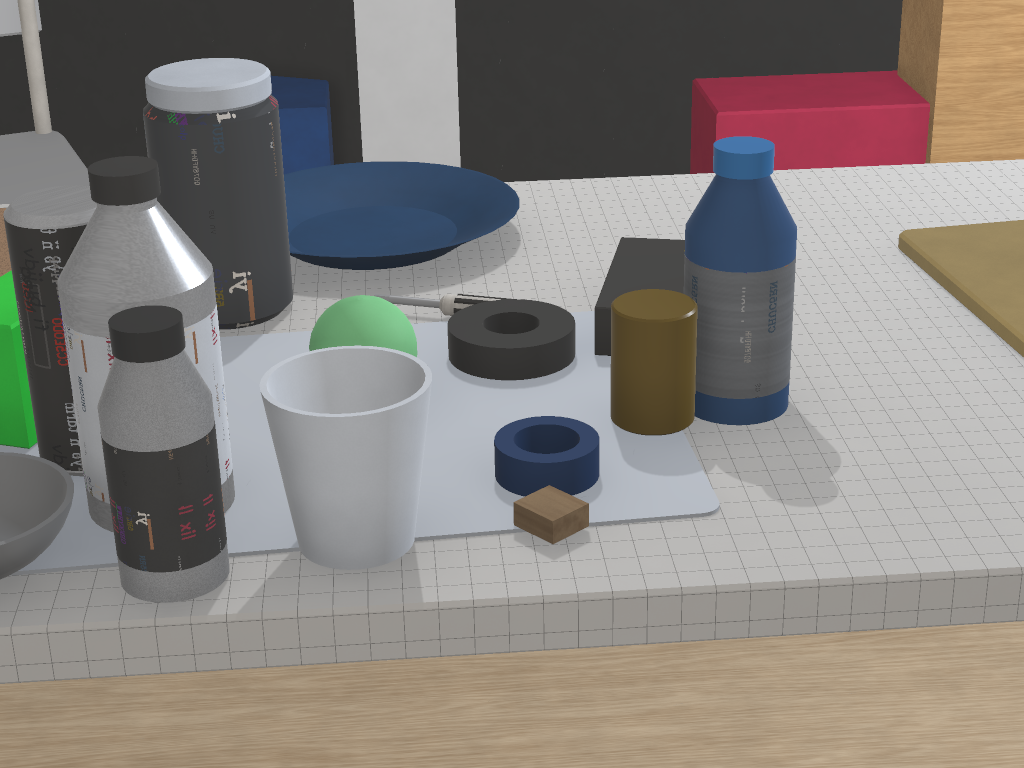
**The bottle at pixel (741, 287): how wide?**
Roughly 5.5cm

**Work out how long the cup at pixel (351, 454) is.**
Roughly 10.0cm

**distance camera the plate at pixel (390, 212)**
Roughly 118.9cm

